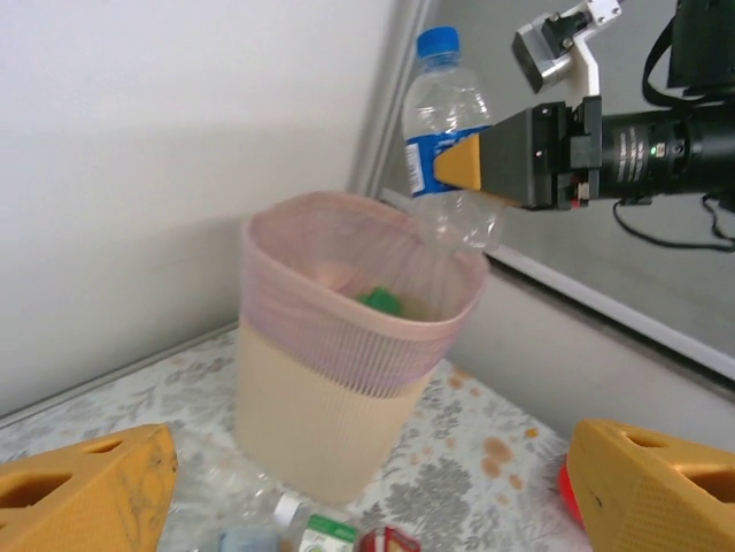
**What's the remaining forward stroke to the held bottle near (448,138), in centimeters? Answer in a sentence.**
Moving straight along its axis, the tool tip reaches the level of the held bottle near (448,138) after 25 centimeters.

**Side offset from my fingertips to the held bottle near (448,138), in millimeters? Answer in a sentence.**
The lateral shift required before the jaws line up with the held bottle near (448,138) is 54 millimeters right.

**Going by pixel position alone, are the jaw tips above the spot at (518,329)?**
No.

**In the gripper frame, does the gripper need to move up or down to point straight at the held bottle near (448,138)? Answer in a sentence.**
To aim directly at the held bottle near (448,138), the end effector must shift, in its own frame, up.

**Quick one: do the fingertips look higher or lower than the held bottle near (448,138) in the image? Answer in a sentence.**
The fingertips are lower in the image.

